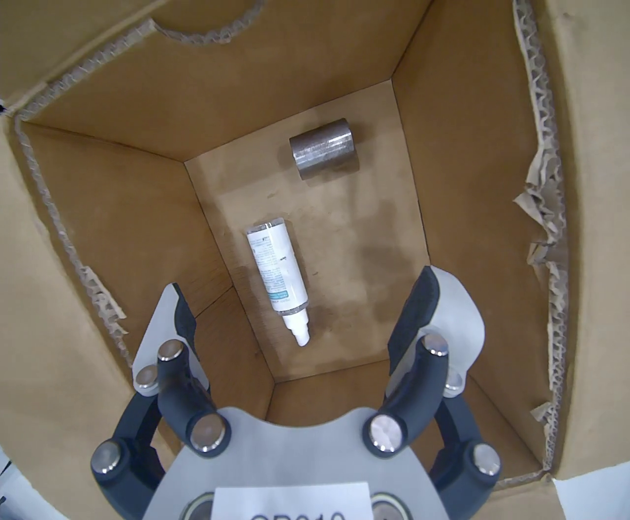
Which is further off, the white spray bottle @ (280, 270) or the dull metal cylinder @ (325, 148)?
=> the white spray bottle
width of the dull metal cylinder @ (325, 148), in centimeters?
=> 3.5 cm
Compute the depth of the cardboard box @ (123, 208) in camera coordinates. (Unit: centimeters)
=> 15.9 cm
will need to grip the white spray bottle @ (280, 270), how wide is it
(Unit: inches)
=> 1.5 in
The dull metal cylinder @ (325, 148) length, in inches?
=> 2.1 in
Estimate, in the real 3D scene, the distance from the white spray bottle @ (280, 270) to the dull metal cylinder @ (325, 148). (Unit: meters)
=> 0.118 m
